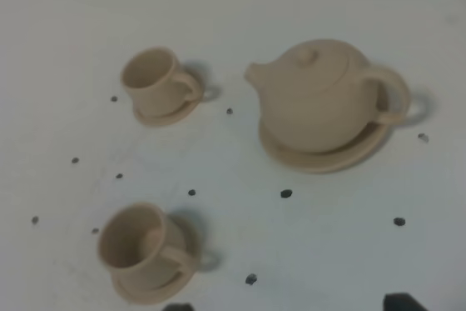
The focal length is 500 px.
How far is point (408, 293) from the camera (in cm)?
31.7
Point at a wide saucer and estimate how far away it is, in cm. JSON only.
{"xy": [154, 296], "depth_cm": 36.9}
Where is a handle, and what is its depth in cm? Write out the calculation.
Location: (185, 78)
Edge pixels: (180, 73), (197, 99)
Size in pixels = sqrt((197 - 180)^2 + (99 - 73)^2) = 31 px
Actual size ≈ 2.9 cm
Depth = focal length * actual size / size in pixels = 500 * 2.9 / 31 = 46.8 cm
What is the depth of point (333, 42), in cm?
36.9
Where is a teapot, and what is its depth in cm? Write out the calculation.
Location: (317, 92)
Edge pixels: (261, 119), (386, 68)
Size in pixels = sqrt((386 - 261)^2 + (119 - 68)^2) = 135 px
Actual size ≈ 9.7 cm
Depth = focal length * actual size / size in pixels = 500 * 9.7 / 135 = 35.9 cm
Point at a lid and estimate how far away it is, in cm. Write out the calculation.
Location: (313, 64)
Edge pixels: (270, 67), (346, 67)
Size in pixels = 346 - 270 = 76 px
Actual size ≈ 5.7 cm
Depth = focal length * actual size / size in pixels = 500 * 5.7 / 76 = 37.5 cm
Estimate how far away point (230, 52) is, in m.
0.50
